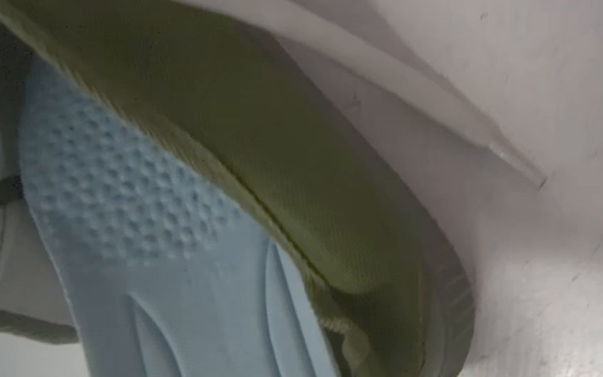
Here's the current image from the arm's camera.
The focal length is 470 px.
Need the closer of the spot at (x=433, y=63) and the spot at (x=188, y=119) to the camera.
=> The spot at (x=188, y=119)
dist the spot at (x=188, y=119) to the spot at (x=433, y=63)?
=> 2.8 in
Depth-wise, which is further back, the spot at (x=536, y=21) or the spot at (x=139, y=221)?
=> The spot at (x=139, y=221)
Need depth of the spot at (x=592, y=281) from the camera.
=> 4.8 in
